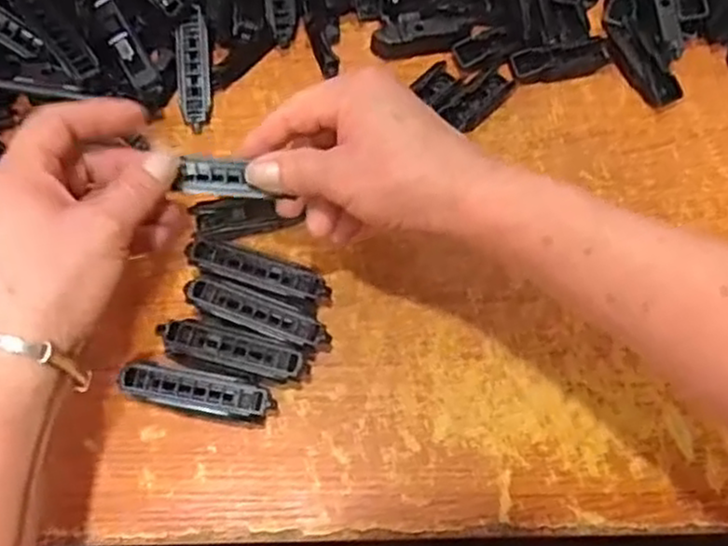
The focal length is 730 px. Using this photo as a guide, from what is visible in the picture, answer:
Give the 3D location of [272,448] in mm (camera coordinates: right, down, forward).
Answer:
(-48, 93, 385)

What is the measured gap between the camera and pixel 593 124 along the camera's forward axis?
47.6cm

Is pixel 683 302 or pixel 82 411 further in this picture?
pixel 82 411

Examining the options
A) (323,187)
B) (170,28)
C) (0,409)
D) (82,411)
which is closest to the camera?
(0,409)

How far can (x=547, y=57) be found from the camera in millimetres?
485

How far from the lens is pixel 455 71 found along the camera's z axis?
479 mm

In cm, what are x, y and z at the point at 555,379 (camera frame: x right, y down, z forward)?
(10.5, 5.9, 40.9)

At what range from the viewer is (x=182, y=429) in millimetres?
386

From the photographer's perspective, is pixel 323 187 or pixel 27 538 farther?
pixel 323 187

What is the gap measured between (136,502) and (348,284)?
163 millimetres

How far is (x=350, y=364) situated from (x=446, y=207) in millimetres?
126

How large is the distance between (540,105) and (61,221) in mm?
312

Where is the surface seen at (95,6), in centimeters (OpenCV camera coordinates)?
(-16.7, -16.7, 45.0)

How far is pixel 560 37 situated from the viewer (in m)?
0.49

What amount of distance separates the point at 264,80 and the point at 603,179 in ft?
0.74

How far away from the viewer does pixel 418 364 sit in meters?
0.41

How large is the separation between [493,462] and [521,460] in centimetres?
1.5

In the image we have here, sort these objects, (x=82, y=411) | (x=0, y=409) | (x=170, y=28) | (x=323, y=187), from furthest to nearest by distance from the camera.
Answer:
(x=170, y=28), (x=82, y=411), (x=323, y=187), (x=0, y=409)

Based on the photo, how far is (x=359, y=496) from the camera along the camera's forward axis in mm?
378

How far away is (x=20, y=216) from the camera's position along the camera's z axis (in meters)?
0.30

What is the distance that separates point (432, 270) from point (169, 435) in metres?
0.17

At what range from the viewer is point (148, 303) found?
0.41 meters
